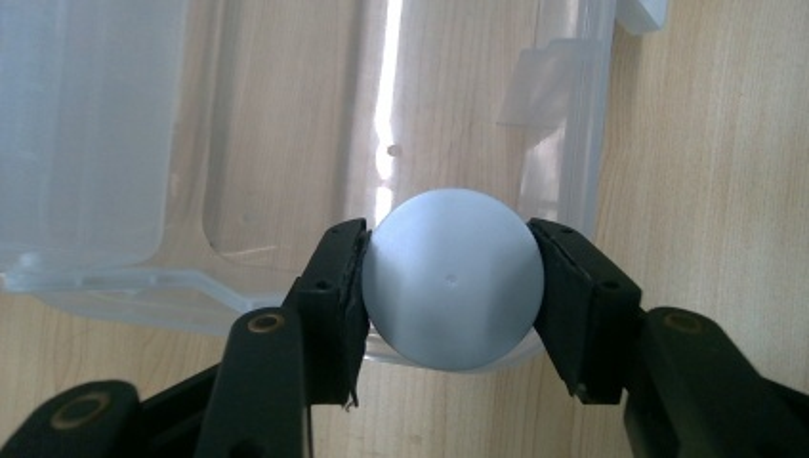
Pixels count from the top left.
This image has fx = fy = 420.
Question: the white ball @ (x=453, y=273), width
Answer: 39 millimeters

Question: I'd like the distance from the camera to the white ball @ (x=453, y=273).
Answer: 88 millimeters

